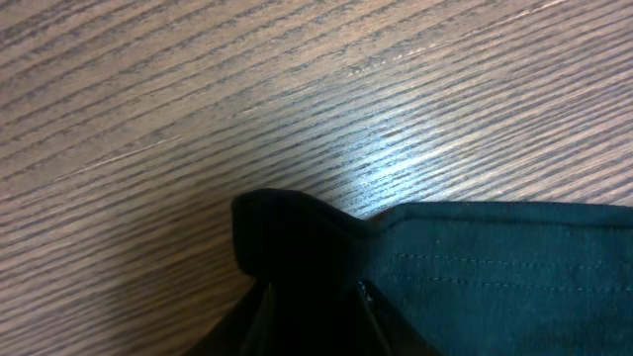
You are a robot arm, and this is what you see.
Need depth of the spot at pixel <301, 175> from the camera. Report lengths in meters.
0.100 meters

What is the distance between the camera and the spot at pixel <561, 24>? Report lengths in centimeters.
10.6 centimeters

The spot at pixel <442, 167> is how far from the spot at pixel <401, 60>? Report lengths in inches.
1.5 inches

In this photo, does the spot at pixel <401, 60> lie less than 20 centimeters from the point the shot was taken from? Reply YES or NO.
YES

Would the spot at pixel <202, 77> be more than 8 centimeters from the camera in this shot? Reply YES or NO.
YES

